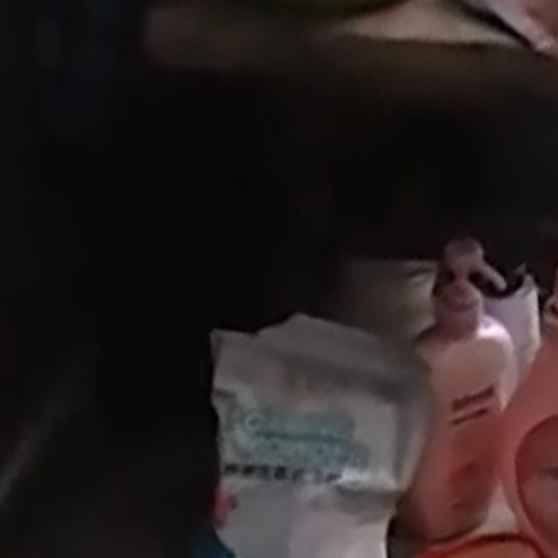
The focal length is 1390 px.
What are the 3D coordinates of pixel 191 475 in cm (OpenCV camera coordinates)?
(-7.0, 15.6, 110.9)

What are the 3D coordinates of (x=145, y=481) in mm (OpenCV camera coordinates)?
(-106, 160, 1109)

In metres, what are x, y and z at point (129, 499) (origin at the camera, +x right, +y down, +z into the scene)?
(-0.120, 0.176, 1.116)

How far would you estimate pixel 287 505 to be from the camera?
103.1cm

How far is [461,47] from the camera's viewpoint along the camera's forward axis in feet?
2.74

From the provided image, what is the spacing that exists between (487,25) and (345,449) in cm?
33.4

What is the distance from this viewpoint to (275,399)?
1047 millimetres

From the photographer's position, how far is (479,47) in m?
0.84

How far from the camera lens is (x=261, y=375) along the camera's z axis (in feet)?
3.45

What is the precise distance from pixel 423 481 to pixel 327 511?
99 mm

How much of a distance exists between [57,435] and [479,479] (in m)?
0.34

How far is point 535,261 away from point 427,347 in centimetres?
11.1

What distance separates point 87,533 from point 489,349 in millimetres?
347

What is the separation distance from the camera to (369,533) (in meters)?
1.04

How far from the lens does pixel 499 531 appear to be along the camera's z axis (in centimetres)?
114.4

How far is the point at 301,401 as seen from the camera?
1040mm

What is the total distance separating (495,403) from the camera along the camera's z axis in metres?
1.06
